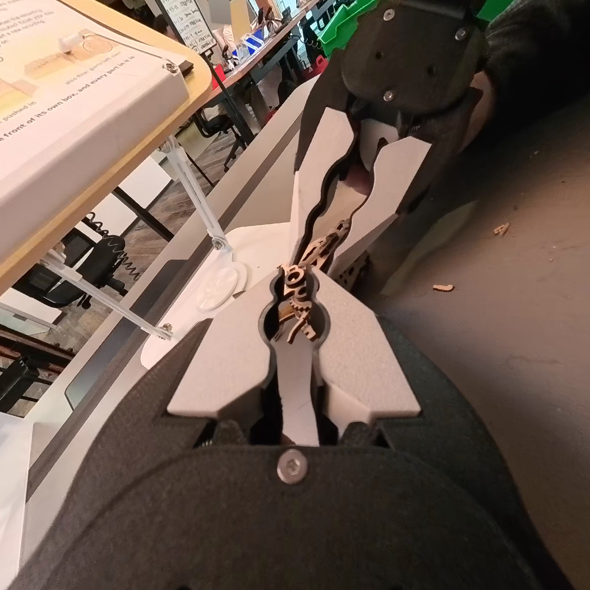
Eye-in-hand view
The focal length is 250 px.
the spot at (93, 84) depth: 19.2 centimeters
distance camera to the spot at (387, 169): 14.8 centimeters
less depth (the spot at (385, 107) vs the spot at (132, 76)): The spot at (385, 107)
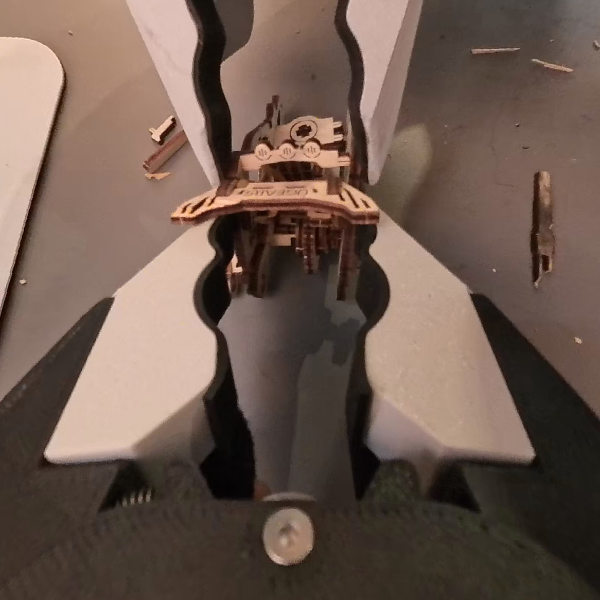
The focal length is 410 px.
the spot at (436, 495) depth: 7.1 centimeters
distance camera to the spot at (128, 76): 20.5 centimeters
less depth (the spot at (267, 99) vs the spot at (229, 496)): The spot at (229, 496)
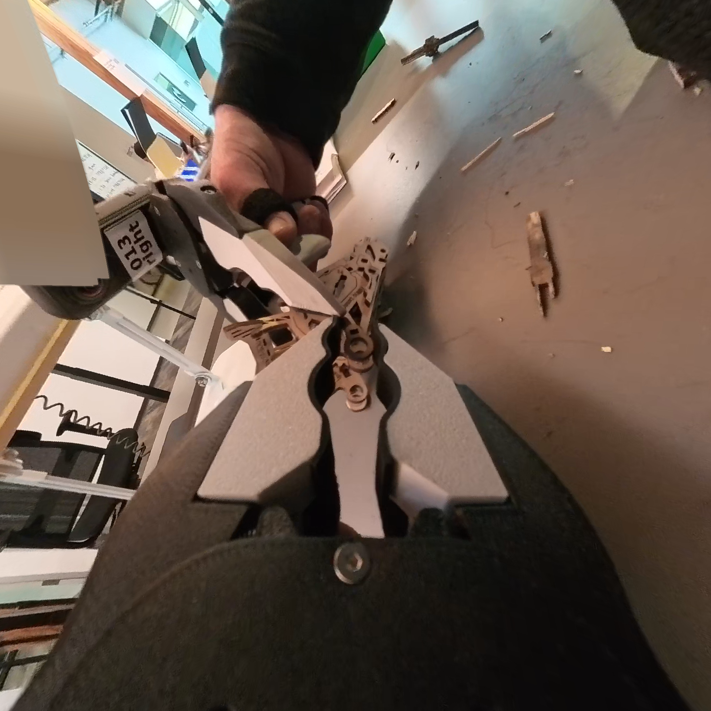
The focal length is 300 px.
the spot at (346, 24) depth: 19.9 centimeters
distance camera to the spot at (116, 525): 5.8 centimeters
less depth (the spot at (57, 487) vs the spot at (596, 67)): The spot at (596, 67)
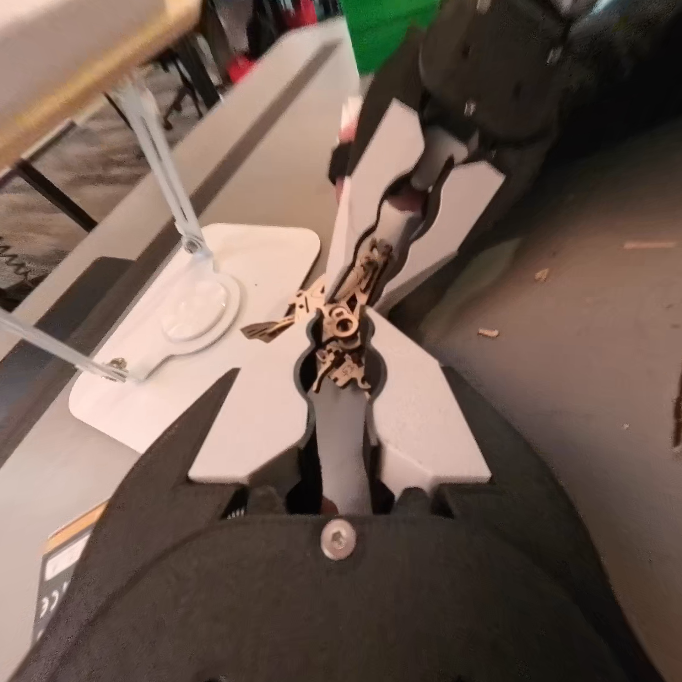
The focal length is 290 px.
the spot at (421, 480) depth: 6.3 centimeters
distance camera to the spot at (629, 329): 16.4 centimeters
less depth (the spot at (375, 459) vs the spot at (475, 92)): The spot at (375, 459)
